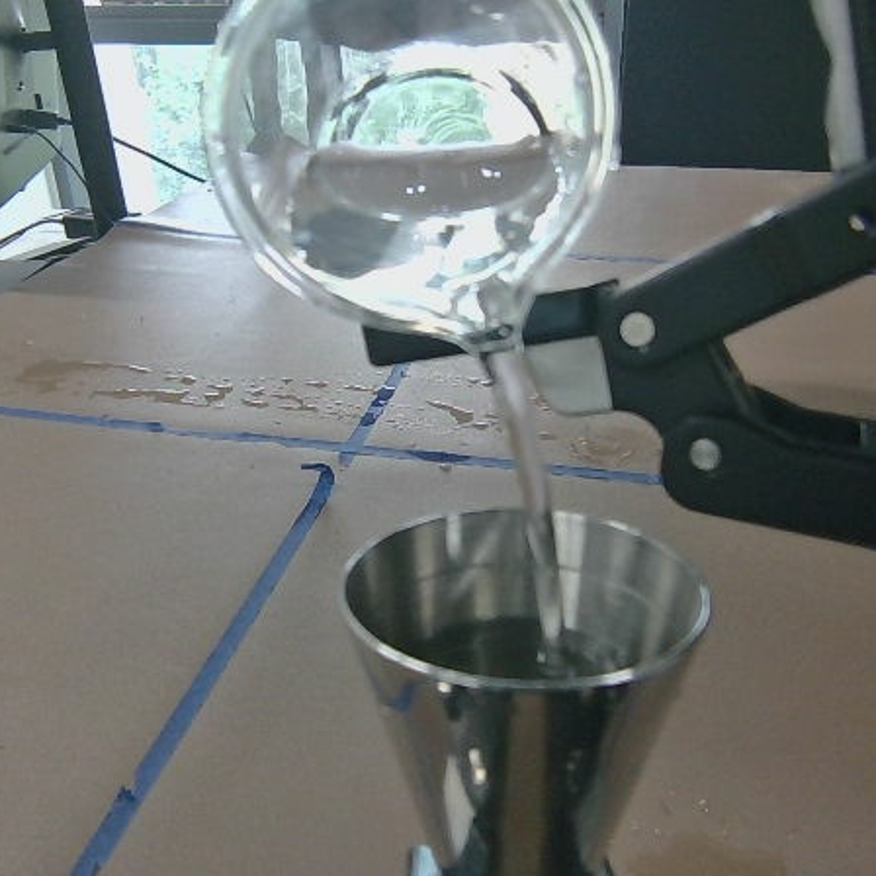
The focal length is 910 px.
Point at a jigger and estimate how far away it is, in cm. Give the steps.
Position in the image: (523, 753)
Endpoints: (376, 692), (673, 692)
Span in the image = 673 - 376 = 297 px
Real span ≈ 5.9 cm
Distance from the camera = focal length · real span / span in the image = 910 · 5.9 / 297 = 18.1 cm
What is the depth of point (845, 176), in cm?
10.9
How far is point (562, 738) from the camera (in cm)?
17.2
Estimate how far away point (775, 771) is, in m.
0.349
